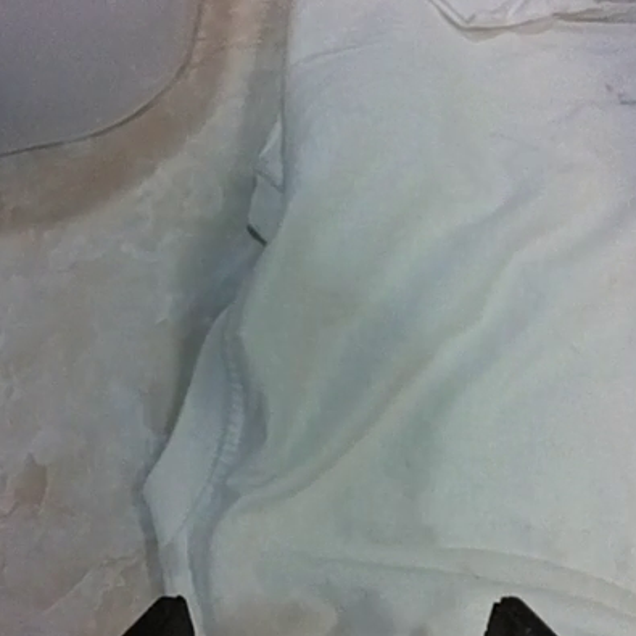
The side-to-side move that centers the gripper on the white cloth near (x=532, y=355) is 7.8 cm right.
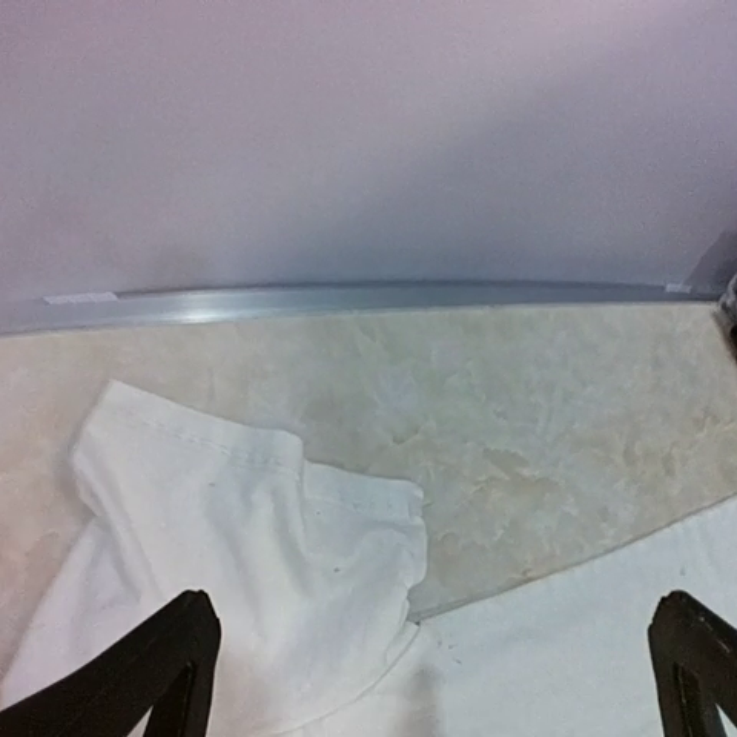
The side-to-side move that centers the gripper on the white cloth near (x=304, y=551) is 6.0 cm left.
